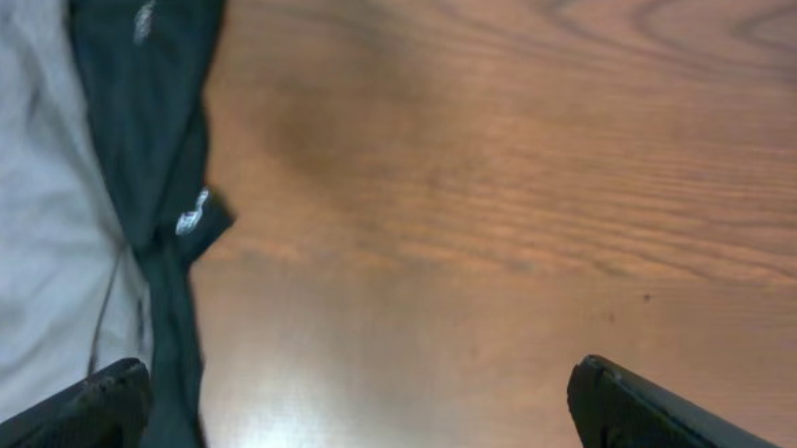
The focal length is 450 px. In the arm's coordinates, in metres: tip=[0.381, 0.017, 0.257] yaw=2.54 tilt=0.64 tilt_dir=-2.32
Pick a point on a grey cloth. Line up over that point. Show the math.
Grey cloth: pixel (28, 262)
Going straight down, the gripper lands at: (323, 321)
Error right in the image ≈ -0.210 m
Error up in the image ≈ 0.040 m
Image right, in the arm's axes = (cos(yaw), sin(yaw)) = (cos(2.54), sin(2.54)) = (-0.824, 0.566)
Image up, in the arm's axes = (-sin(yaw), cos(yaw)) = (-0.566, -0.824)
Move = error right × image right + error up × image up = -0.210 × (-0.824, 0.566) + 0.040 × (-0.566, -0.824) = (0.150, -0.152) m
Target = tip + move = (0.381, 0.017) + (0.150, -0.152) = (0.531, -0.135) m
Length of the move = √(0.150² + (-0.152)²) = 0.214 m
Lined up already (within 0.02 m)? 0.214 ≥ 0.02, so no
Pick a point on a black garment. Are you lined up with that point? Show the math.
Black garment: pixel (144, 17)
Going straight down, the gripper lands at: (323, 321)
Error right in the image ≈ -0.151 m
Error up in the image ≈ 0.237 m
Image right, in the arm's axes = (cos(yaw), sin(yaw)) = (cos(2.54), sin(2.54)) = (-0.824, 0.566)
Image up, in the arm's axes = (-sin(yaw), cos(yaw)) = (-0.566, -0.824)
Move = error right × image right + error up × image up = -0.151 × (-0.824, 0.566) + 0.237 × (-0.566, -0.824) = (-0.010, -0.281) m
Target = tip + move = (0.381, 0.017) + (-0.010, -0.281) = (0.371, -0.264) m
Length of the move = √((-0.010)² + (-0.281)²) = 0.281 m
Lined up (within 0.02 m)? 0.281 ≥ 0.02, so no
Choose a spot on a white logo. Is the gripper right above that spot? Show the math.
White logo: pixel (189, 217)
Going straight down, the gripper lands at: (323, 321)
Error right in the image ≈ -0.106 m
Error up in the image ≈ 0.079 m
Image right, in the arm's axes = (cos(yaw), sin(yaw)) = (cos(2.54), sin(2.54)) = (-0.824, 0.566)
Image up, in the arm's axes = (-sin(yaw), cos(yaw)) = (-0.566, -0.824)
Move = error right × image right + error up × image up = -0.106 × (-0.824, 0.566) + 0.079 × (-0.566, -0.824) = (0.043, -0.125) m
Target = tip + move = (0.381, 0.017) + (0.043, -0.125) = (0.424, -0.108) m
Length of the move = √(0.043² + (-0.125)²) = 0.132 m
Lined up (within 0.02 m)? 0.132 ≥ 0.02, so no
